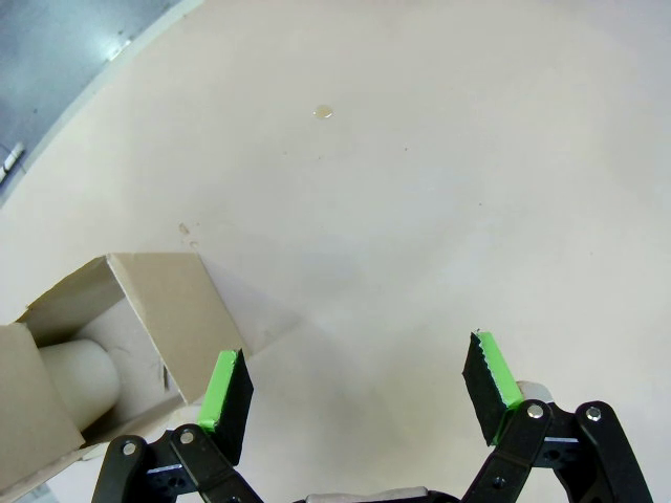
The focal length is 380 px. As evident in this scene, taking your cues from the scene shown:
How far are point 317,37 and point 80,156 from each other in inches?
8.98

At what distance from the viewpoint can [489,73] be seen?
232 millimetres

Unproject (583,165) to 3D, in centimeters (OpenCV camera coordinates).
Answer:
(17.3, -6.4, 22.0)

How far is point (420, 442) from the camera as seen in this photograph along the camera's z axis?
0.748ft

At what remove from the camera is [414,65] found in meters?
0.24

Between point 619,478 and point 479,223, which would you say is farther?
point 479,223

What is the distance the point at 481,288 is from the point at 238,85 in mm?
223

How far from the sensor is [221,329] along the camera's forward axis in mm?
226

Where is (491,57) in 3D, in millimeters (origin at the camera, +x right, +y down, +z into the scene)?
(113, -144, 233)

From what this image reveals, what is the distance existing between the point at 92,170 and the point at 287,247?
0.629ft

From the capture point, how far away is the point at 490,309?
226 mm

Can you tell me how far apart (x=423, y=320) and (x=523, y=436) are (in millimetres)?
157

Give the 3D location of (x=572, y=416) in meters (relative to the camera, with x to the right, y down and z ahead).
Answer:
(0.065, 0.044, 0.084)

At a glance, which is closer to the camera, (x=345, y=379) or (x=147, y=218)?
(x=345, y=379)

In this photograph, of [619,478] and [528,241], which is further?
[528,241]

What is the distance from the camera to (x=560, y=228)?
0.22 metres

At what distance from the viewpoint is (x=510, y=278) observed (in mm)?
225

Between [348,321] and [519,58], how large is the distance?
22.6cm

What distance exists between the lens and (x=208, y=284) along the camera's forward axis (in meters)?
0.24

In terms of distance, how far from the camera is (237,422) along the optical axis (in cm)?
11.2

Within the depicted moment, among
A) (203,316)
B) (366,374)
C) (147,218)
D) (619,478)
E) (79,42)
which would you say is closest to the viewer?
(619,478)

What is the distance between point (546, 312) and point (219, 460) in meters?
0.22

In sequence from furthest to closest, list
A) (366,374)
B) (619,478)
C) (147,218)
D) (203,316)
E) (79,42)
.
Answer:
(79,42) → (147,218) → (366,374) → (203,316) → (619,478)
